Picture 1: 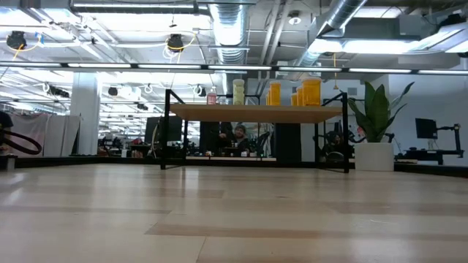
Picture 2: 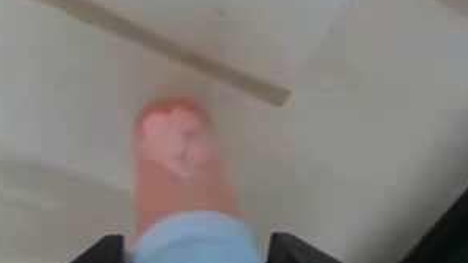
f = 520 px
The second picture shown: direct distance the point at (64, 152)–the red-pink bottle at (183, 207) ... 6 cm
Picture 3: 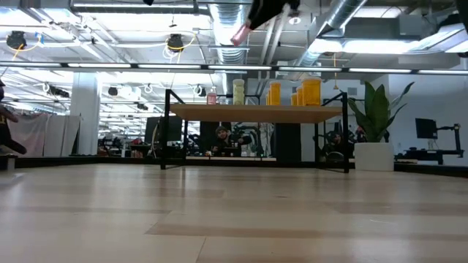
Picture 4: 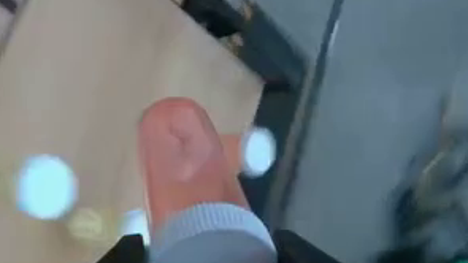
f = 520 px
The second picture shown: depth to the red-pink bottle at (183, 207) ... 10 cm
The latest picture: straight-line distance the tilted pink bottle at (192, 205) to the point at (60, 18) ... 21 cm
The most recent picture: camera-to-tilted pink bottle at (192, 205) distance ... 10 cm
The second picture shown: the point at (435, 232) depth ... 19 cm
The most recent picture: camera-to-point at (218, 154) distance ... 13 cm
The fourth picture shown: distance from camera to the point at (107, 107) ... 30 cm
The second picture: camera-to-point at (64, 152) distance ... 15 cm
